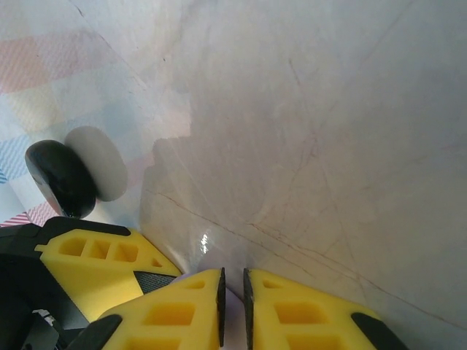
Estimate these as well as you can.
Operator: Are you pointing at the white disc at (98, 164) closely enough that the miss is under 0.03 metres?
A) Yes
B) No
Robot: B
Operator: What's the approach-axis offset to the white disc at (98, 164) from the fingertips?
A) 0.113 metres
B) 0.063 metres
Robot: B
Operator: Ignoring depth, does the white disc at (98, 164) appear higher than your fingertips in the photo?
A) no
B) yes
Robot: B
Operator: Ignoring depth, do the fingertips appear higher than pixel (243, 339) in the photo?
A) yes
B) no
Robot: A
